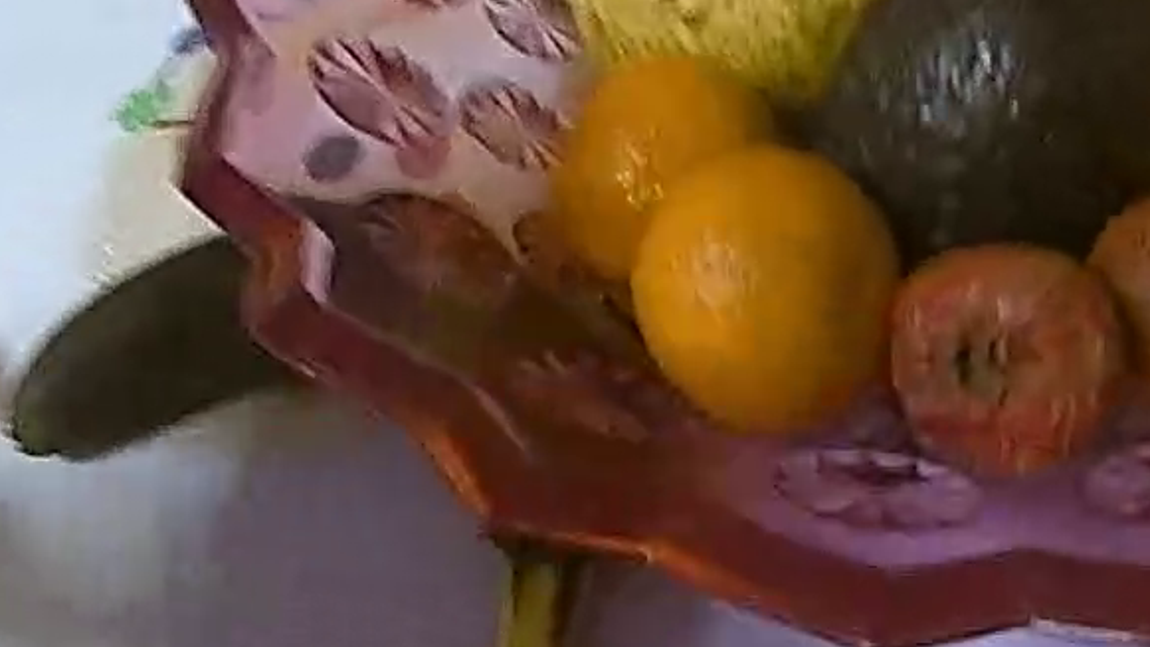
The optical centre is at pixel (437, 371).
**With axes x right, y down, z forward, give the vector in inches that goes from the camera to the avocado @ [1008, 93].**
3.2, -1.8, 6.2

